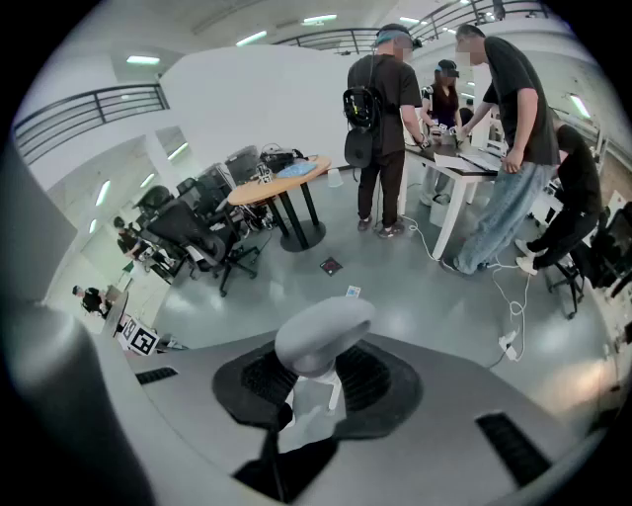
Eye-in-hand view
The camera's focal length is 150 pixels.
**Question:** What's the camera's distance to the point at (220, 165)?
**Answer:** 2.61 meters

**Question:** Can you tell how much farther the camera is from the point at (332, 140) than from the point at (229, 298)?
**Answer:** 1.10 meters

**Question:** Distance of the point at (272, 295) from the lens?
**Answer:** 1.36 meters

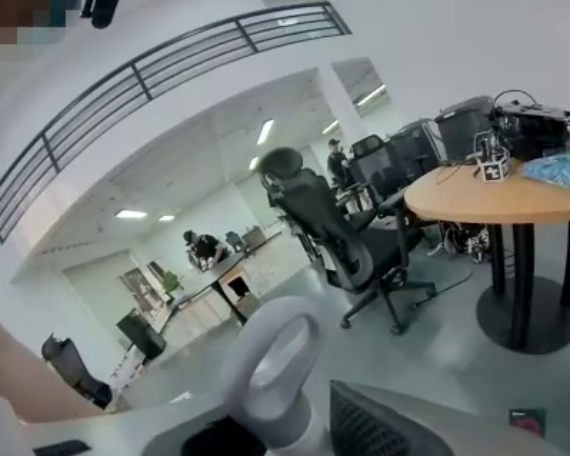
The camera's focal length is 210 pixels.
**Question:** What's the camera's distance to the point at (243, 179)?
**Answer:** 5.75 meters

**Question:** Distance of the point at (107, 353) from the lens?
**Answer:** 3.06 meters

